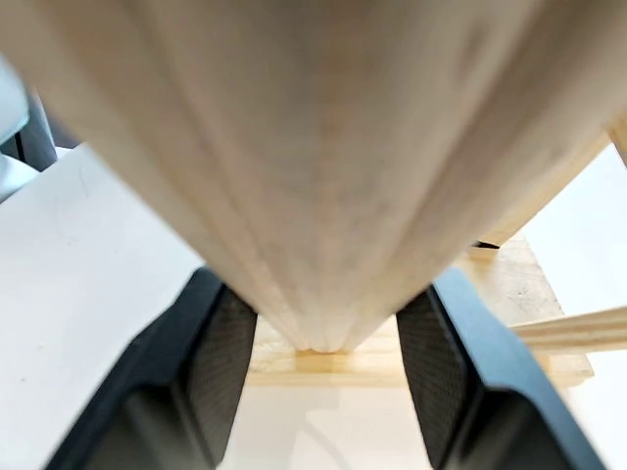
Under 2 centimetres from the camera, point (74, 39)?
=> nope
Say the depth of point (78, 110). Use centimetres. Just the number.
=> 4.0
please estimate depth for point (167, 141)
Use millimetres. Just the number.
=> 41
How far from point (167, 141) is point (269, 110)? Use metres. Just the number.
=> 0.016
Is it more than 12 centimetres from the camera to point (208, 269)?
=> nope
